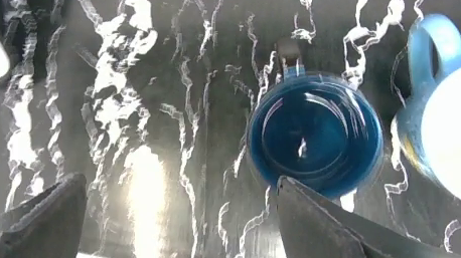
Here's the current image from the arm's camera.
is the mug at (448, 123) on the gripper's right side -> yep
Identify whether the blue cup at (314, 132) is left or right of the gripper in the image. -> right
Give the along-axis distance from the fingertip plane to the mug at (448, 123). (in inches) -> 2.8
Along the viewing direction, how far away is the blue cup at (314, 132), in inches? -> 13.1
